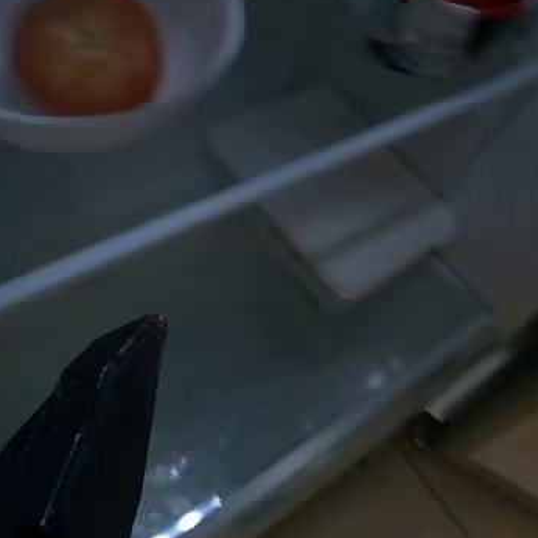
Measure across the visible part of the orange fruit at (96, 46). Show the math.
Real size ≈ 6.4 cm
Opposite edges: (13, 46), (160, 46)
Apparent size = 160 − 13 = 147 px
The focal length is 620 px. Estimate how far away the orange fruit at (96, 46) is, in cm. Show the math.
Distance from the camera = focal length × real size / apparent size = 620 × 6.4 / 147 = 27.0 cm
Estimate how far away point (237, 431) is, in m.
0.455
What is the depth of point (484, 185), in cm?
50.3
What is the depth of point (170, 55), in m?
0.309
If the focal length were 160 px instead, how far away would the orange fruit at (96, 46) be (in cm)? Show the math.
Distance from the camera = focal length × real size / apparent size = 160 × 6.4 / 147 = 7.0 cm
